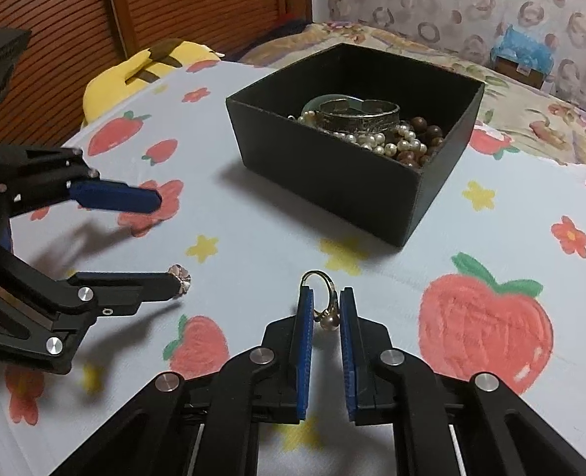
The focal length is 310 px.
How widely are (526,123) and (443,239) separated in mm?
900

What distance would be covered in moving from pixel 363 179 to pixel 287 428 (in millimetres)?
120

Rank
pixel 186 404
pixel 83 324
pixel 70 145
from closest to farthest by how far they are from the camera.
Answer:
pixel 186 404
pixel 83 324
pixel 70 145

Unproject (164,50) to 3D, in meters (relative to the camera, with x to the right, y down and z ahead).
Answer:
(-0.318, -0.432, 0.575)

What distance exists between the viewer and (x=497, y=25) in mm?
1168

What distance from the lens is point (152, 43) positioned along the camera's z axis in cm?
72.9

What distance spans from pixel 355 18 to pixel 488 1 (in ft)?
3.144

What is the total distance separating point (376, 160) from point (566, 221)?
161 millimetres

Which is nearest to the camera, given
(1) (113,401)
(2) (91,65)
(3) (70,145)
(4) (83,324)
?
(4) (83,324)

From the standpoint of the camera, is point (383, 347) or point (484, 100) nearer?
point (383, 347)

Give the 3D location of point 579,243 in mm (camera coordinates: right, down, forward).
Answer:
(193, 7, 139)

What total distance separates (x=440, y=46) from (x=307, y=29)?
41.61 inches

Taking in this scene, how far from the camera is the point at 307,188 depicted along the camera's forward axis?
0.181 meters

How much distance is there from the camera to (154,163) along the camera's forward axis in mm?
241

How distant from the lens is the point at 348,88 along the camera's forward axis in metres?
0.241

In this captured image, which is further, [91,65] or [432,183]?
[91,65]

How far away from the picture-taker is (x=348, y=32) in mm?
1075

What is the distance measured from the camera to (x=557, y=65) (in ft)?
3.467

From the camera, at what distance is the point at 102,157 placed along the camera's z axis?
10.45 inches

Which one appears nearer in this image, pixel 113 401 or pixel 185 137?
pixel 113 401

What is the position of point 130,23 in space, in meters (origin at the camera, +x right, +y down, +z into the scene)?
(-0.496, -0.601, 0.626)

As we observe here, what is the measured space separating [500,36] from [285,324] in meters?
2.053

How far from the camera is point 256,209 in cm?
19.3
